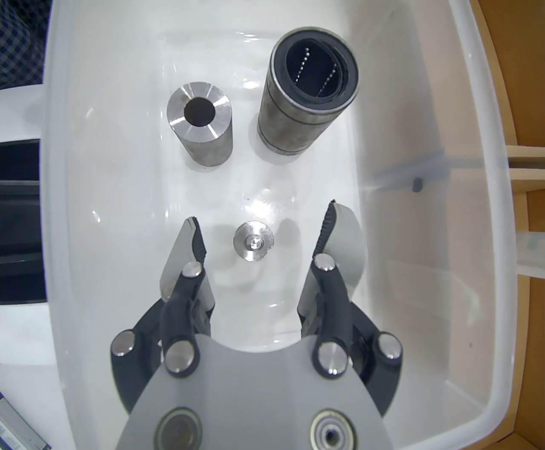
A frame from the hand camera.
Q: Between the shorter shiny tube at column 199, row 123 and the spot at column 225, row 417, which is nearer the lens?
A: spot at column 225, row 417
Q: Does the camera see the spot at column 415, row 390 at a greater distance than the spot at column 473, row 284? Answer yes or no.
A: yes
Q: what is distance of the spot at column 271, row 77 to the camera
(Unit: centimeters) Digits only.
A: 10.6
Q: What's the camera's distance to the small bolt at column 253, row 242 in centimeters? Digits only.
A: 12.8
